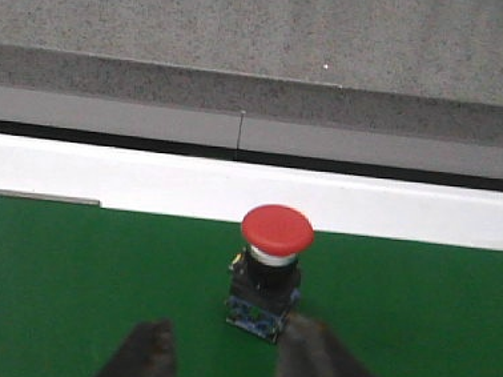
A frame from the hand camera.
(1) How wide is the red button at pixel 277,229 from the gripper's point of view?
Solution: 0.037 m or so.
